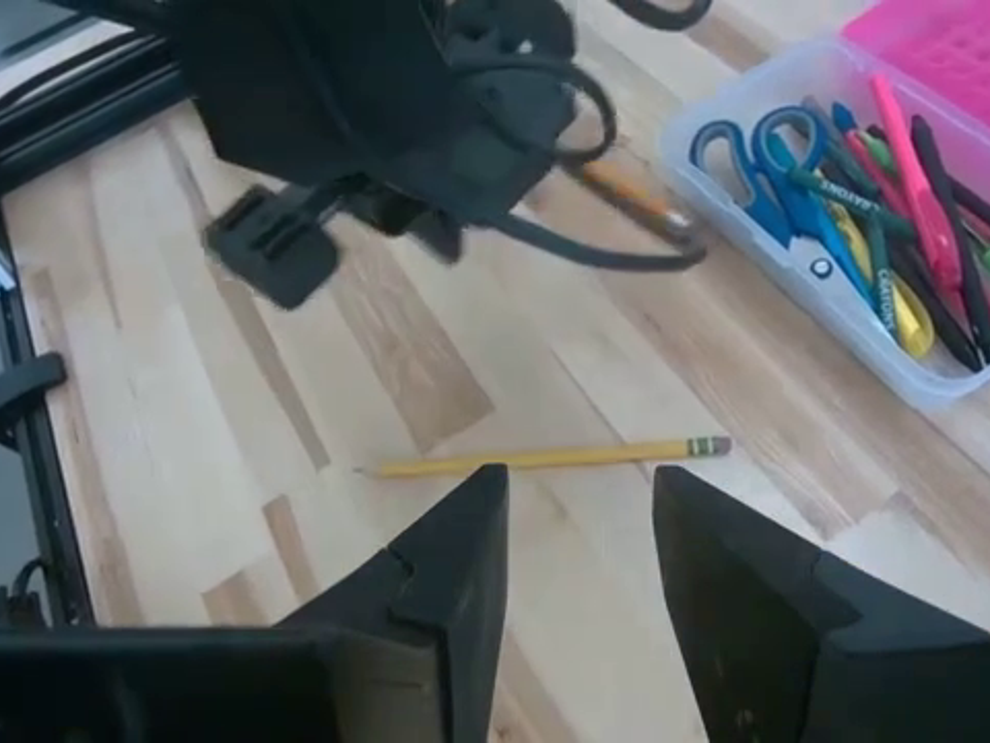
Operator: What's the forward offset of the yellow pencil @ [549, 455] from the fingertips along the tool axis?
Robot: 210 mm
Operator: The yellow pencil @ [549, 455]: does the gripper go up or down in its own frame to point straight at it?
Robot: down
